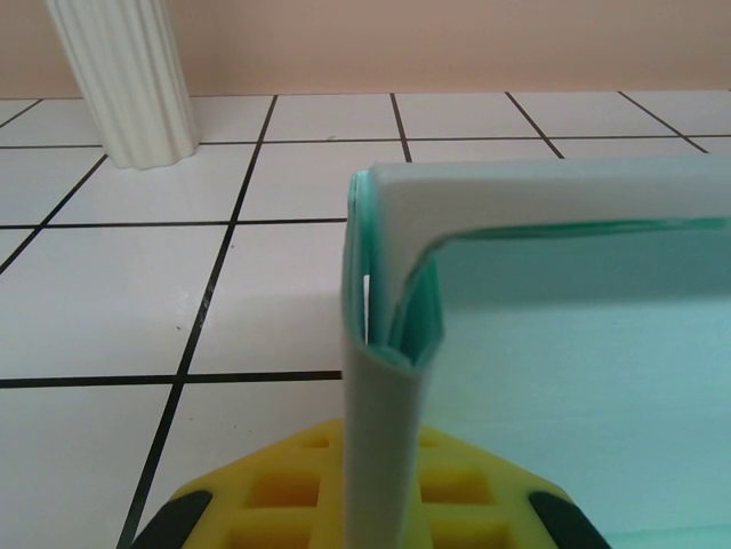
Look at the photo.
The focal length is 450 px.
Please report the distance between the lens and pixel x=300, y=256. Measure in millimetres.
213mm

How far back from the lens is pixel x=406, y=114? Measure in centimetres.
35.0cm

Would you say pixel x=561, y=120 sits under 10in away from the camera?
No

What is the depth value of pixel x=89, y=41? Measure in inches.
9.2in

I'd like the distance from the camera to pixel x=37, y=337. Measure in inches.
6.8in

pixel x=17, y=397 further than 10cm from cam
Yes

